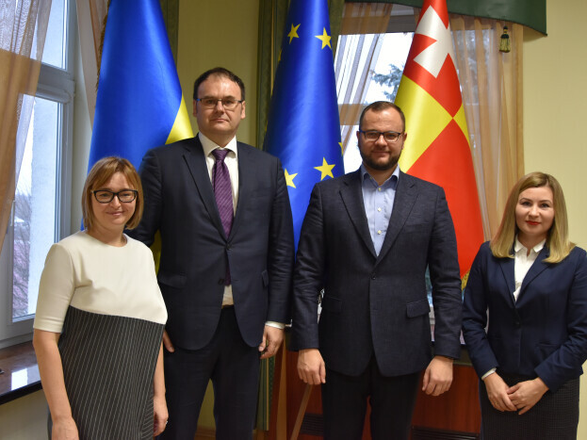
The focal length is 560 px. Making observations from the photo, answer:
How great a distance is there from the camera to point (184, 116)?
2299mm

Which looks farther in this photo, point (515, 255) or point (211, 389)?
point (211, 389)

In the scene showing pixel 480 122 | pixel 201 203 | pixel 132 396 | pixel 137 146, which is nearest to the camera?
pixel 132 396

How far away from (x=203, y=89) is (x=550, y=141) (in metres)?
1.93

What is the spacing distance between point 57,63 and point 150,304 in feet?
6.15

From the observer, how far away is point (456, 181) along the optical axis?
2511mm

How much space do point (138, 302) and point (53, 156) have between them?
168 cm

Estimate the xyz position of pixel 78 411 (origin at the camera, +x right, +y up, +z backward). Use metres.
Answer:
(-0.53, -0.47, -1.38)

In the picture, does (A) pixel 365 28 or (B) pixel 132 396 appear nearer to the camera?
(B) pixel 132 396

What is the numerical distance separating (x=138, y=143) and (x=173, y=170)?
492 millimetres

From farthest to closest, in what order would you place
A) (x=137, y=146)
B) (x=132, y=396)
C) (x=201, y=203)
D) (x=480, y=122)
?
(x=480, y=122)
(x=137, y=146)
(x=201, y=203)
(x=132, y=396)

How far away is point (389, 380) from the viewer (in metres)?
1.75

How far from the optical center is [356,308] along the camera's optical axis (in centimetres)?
175

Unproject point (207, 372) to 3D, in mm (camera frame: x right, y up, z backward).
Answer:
(-274, -488, -1780)

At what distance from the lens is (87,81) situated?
2752mm

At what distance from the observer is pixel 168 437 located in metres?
1.77

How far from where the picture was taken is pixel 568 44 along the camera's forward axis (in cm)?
286

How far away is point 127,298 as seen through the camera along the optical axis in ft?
4.79

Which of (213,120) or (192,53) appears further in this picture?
(192,53)

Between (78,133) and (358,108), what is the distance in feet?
4.88

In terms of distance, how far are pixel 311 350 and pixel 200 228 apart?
518 millimetres

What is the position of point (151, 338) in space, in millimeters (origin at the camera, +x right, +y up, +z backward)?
(-389, -325, -1523)

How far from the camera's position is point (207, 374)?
1785 mm
